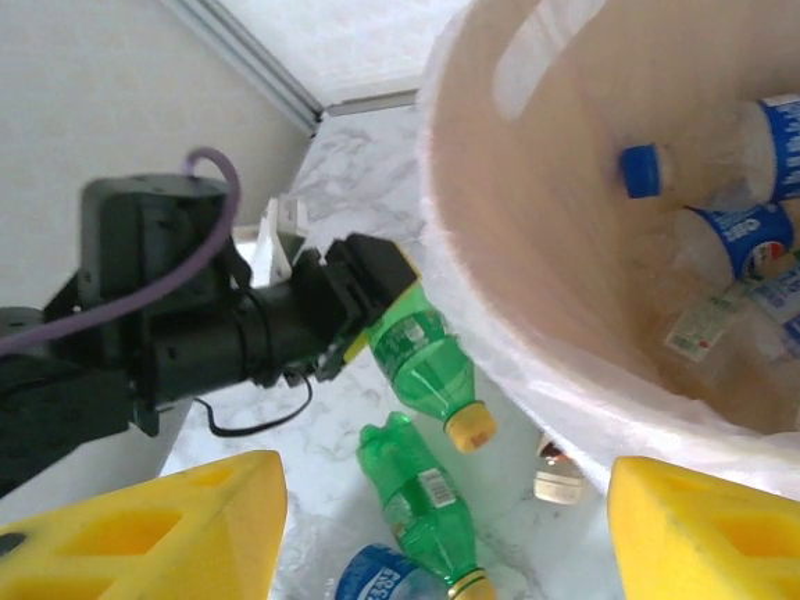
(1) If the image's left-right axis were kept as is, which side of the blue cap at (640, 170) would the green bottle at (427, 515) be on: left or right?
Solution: left
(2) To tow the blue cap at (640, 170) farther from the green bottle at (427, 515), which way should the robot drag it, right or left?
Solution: right
